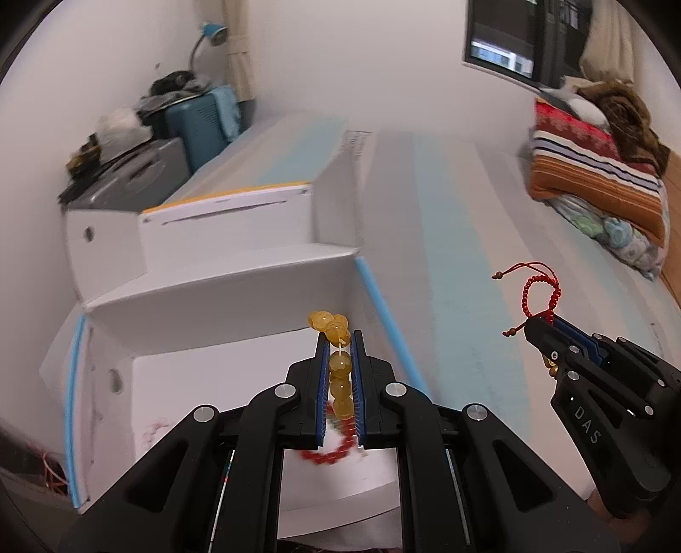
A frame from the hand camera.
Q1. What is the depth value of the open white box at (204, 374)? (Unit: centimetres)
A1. Around 28.4 cm.

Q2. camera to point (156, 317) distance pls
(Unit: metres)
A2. The depth is 0.245 m.

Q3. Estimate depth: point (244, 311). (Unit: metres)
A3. It's about 0.283 m away.

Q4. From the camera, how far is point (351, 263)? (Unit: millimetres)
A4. The depth is 278 mm.

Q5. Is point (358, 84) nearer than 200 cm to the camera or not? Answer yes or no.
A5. yes

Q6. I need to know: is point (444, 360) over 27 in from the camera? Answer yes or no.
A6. no

